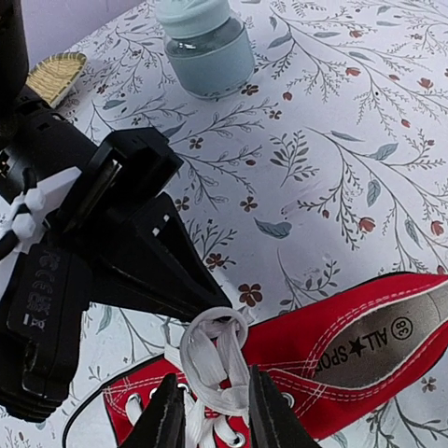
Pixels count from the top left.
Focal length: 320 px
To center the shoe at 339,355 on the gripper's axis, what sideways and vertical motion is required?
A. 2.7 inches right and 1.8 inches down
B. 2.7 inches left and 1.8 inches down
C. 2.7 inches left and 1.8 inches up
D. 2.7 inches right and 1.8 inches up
A. 2.7 inches right and 1.8 inches down
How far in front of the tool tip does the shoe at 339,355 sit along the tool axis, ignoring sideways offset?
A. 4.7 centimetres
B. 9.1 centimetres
A. 4.7 centimetres
